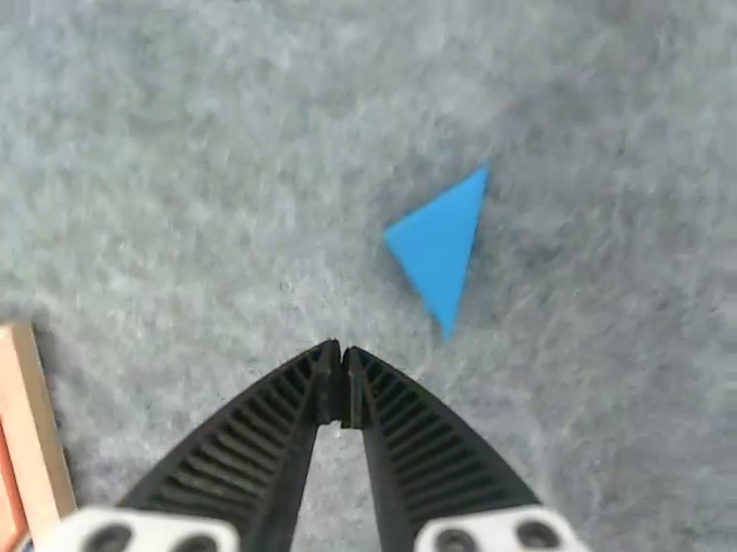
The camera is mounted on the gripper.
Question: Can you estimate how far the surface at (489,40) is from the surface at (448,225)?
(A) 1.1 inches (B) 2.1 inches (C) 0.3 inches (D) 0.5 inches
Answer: B

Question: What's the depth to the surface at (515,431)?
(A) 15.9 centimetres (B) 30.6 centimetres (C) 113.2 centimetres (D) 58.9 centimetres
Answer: A

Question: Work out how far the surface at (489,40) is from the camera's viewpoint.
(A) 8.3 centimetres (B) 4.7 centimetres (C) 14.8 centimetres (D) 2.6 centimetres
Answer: C

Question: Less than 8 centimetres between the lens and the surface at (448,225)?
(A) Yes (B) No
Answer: B

